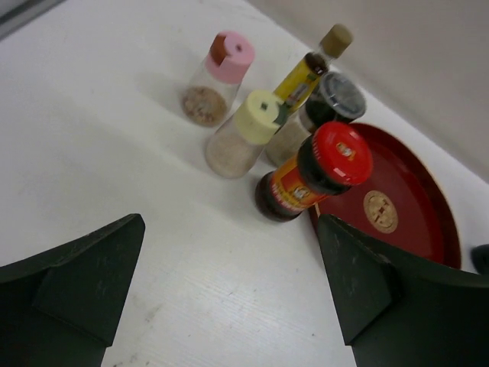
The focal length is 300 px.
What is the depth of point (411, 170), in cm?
53.9
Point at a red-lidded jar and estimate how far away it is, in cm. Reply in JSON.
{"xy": [331, 162], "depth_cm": 26.4}
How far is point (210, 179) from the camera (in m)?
0.362
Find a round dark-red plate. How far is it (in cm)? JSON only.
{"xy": [399, 206], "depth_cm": 48.6}
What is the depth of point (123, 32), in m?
0.396
